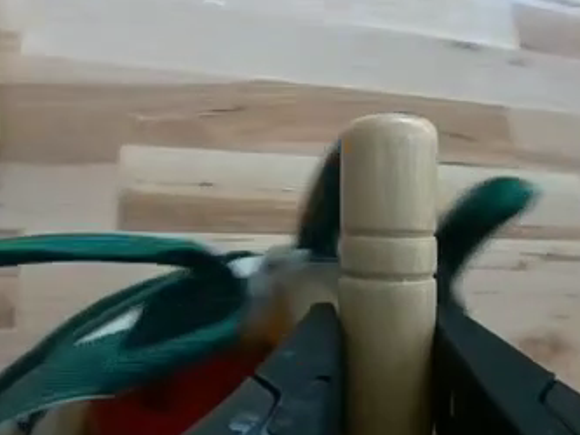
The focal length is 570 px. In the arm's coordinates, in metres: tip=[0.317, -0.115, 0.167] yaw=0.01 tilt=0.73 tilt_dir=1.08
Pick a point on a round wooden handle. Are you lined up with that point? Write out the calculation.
Round wooden handle: at (389, 376)
Going straight down, the gripper lands at: (207, 367)
Error right in the picture: about -0.007 m, after correcting for the viewing angle (in raw pixels, the point is right of the landing spot)
Error up in the picture: about -0.009 m
Picture right, in the arm's axes = (cos(yaw), sin(yaw)) = (cos(0.01), sin(0.01)) = (1.000, 0.010)
Picture up, in the arm's axes = (-sin(yaw), cos(yaw)) = (-0.010, 1.000)
Move = error right * picture right + error up * picture up = -0.007 * (1.000, 0.010) + (-0.009) * (-0.010, 1.000) = (-0.007, -0.009) m
New position = tip + move = (0.317, -0.115) + (-0.007, -0.009) = (0.310, -0.124) m
Distance to move = sqrt((-0.007)^2 + (-0.009)^2) = 0.011 m
Lined up (within 0.02 m)? 0.011 < 0.02, so yes
